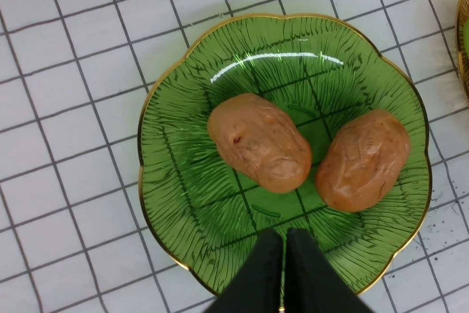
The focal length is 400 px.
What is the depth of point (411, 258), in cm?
37.7
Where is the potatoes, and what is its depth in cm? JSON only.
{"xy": [260, 141], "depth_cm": 30.2}
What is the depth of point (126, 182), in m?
0.349
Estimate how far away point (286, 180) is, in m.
0.309
